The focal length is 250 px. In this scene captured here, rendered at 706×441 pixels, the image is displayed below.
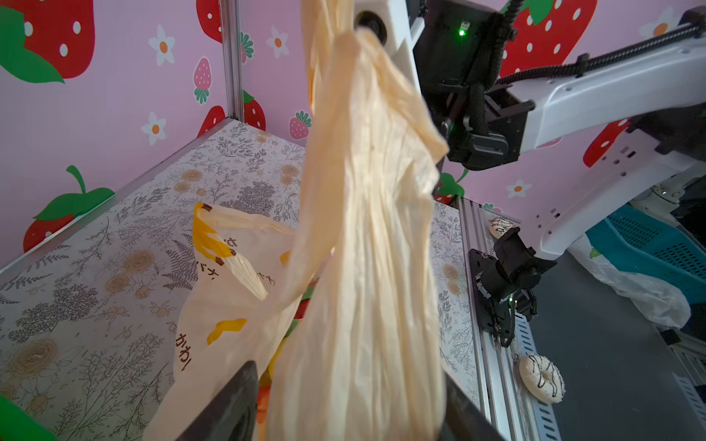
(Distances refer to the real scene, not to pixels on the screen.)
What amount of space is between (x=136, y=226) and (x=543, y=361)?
75.1 centimetres

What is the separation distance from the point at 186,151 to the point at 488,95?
625 millimetres

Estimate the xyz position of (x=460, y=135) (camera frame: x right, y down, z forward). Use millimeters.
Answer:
(123, -94, 255)

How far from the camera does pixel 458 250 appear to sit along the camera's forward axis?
614mm

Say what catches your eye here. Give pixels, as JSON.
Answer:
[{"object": "bag", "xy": [263, 397]}]

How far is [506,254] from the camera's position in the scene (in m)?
0.475

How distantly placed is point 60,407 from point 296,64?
2.392ft

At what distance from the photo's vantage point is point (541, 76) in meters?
0.267

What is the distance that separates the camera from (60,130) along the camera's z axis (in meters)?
0.373

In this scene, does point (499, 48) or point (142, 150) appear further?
point (142, 150)

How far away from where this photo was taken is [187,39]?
53.3 centimetres

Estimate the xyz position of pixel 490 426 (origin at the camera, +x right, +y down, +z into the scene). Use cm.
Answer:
(3.8, 4.7, 6.3)

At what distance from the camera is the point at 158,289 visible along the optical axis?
1.251ft

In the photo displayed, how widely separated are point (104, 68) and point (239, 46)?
341 millimetres

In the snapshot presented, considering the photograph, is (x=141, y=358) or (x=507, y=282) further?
(x=507, y=282)

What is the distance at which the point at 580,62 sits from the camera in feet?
0.816

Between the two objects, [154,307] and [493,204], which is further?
[493,204]

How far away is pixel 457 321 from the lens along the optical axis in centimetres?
48.3
